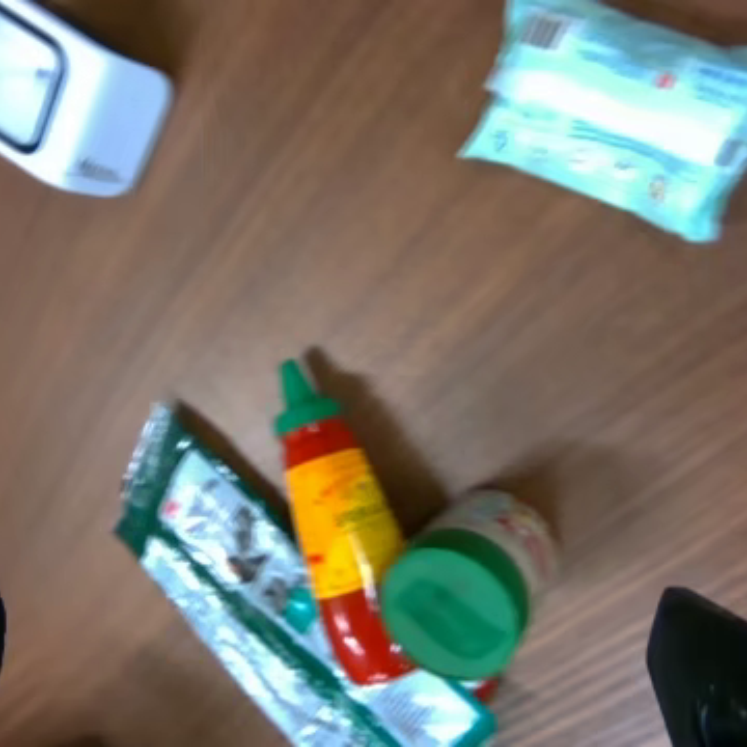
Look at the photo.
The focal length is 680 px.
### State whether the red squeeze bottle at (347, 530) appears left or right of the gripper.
right

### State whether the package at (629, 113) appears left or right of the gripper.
right

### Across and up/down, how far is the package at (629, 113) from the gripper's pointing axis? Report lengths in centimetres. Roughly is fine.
12 to the right, 5 up

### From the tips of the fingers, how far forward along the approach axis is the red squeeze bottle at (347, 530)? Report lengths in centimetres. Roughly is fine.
22

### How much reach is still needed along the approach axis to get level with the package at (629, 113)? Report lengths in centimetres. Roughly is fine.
22

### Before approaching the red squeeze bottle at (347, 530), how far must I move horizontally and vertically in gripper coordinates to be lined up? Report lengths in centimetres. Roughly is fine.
1 to the right, 15 down

